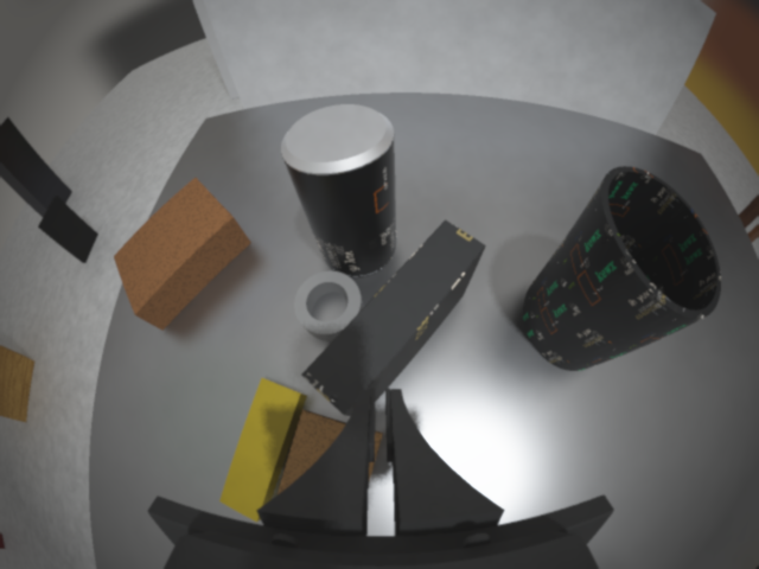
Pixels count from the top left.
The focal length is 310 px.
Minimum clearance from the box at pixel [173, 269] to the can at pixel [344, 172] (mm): 72
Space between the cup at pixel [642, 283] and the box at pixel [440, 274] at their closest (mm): 51
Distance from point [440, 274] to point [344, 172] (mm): 74
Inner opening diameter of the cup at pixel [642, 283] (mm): 89
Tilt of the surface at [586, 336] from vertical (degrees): 1
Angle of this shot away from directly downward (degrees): 26
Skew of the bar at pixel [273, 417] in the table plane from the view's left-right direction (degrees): 73
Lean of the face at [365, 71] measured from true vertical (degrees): 0
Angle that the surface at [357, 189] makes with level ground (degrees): 90
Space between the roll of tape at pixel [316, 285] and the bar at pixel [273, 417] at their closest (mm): 44
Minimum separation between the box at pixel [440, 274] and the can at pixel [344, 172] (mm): 35
